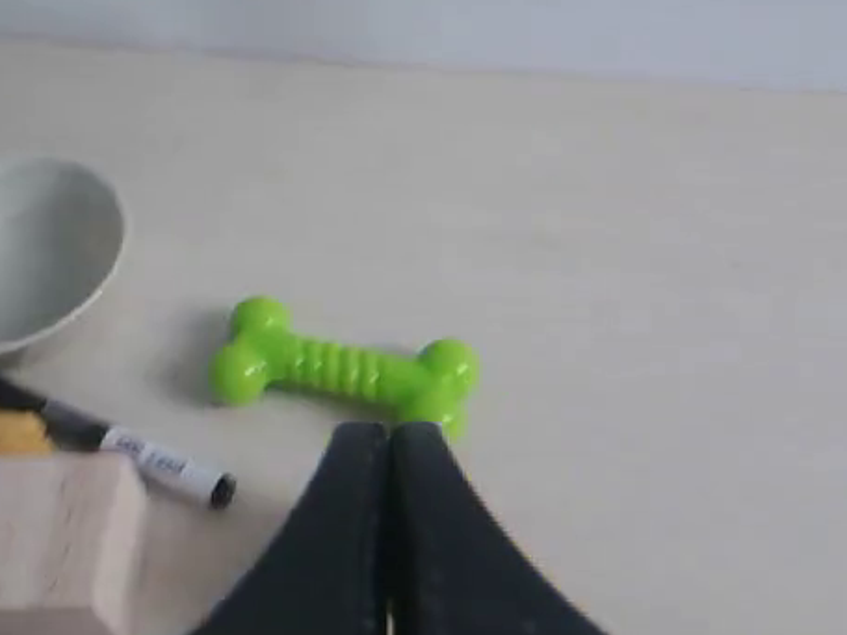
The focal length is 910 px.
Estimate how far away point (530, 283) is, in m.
0.51
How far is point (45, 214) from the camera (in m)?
0.52
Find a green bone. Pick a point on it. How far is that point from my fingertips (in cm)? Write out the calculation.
Where the fingertips would meet: at (392, 491), depth ≈ 12.0 cm
Green bone: at (342, 366), depth ≈ 45.9 cm
Forward = object depth − fingertip depth = 45.9 − 12.0 = 33.9 cm
Right of the fingertips ≈ -2.1 cm
Down from the fingertips ≈ 3.3 cm
Straight-line distance = √(forward² + right² + down²) = √(33.9² + (-2.1)² + 3.3²) = 34.1 cm
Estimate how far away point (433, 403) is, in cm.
43.8
